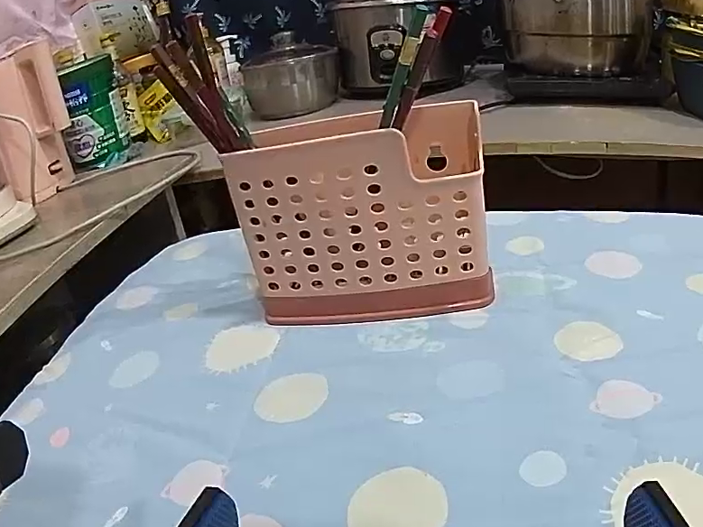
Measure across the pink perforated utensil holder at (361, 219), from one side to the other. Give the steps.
Actual size ≈ 15.9 cm
Edge pixels: (348, 117), (375, 320)
Size in pixels = √((375 − 348)² + (320 − 117)²) = 205 px
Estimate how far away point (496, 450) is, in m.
0.303
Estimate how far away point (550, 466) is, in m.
0.290
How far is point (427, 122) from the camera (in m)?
0.399
